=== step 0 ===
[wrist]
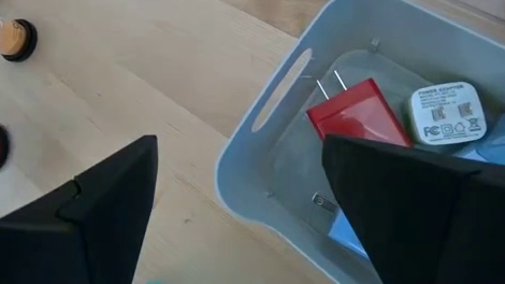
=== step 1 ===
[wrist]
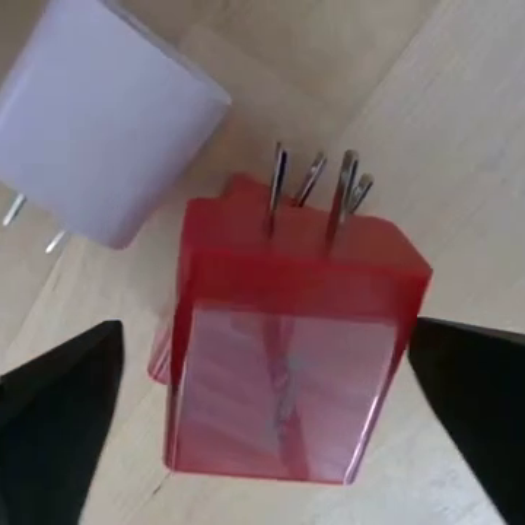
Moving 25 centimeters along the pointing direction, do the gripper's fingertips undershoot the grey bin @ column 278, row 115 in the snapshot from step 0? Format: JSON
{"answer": false}

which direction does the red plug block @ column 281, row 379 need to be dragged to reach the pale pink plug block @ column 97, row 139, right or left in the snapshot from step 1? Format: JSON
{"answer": "left"}

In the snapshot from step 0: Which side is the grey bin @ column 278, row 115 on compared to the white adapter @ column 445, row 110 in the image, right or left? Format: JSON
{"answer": "left"}

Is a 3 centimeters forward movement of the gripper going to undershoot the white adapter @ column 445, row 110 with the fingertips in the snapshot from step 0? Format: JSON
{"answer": true}

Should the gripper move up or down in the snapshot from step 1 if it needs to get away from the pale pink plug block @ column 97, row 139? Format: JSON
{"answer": "down"}

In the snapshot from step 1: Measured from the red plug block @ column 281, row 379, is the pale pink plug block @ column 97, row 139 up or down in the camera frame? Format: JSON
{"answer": "up"}

